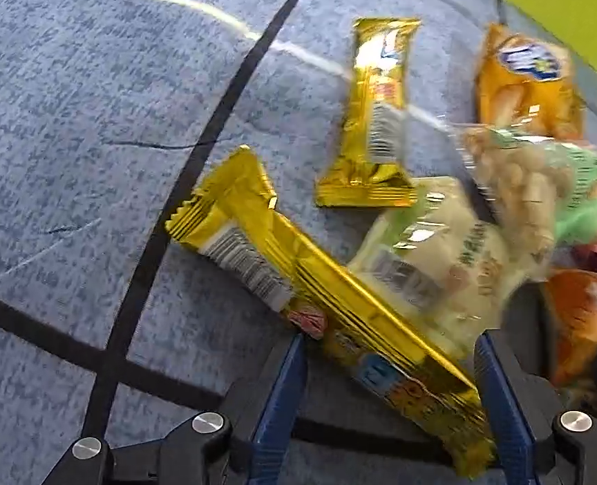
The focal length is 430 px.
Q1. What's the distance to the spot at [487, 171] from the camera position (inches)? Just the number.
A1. 6

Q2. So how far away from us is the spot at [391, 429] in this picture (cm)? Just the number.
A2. 13

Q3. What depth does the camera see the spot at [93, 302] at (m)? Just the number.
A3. 0.12

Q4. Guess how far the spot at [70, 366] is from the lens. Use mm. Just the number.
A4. 105

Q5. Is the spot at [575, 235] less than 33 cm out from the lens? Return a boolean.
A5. true

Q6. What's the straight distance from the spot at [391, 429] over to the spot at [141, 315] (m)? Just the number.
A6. 0.09

